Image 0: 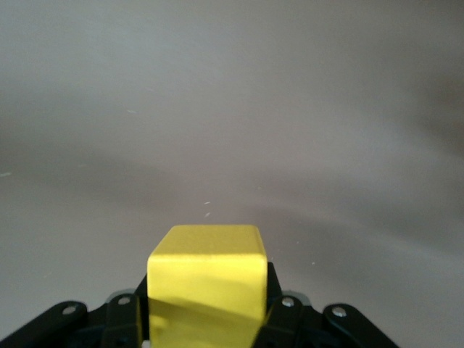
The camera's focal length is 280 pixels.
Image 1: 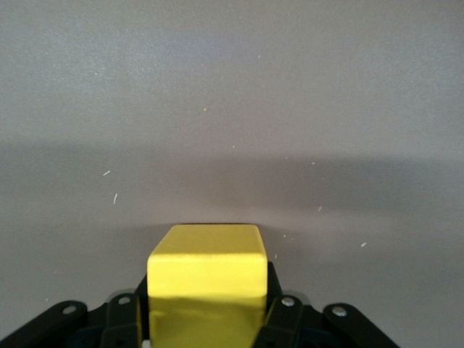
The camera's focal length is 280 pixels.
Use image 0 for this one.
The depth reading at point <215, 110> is 315 mm.
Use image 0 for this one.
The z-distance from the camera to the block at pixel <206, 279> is 113 mm.
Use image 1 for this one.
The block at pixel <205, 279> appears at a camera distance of 113 mm.
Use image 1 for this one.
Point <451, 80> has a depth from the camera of 145 mm.
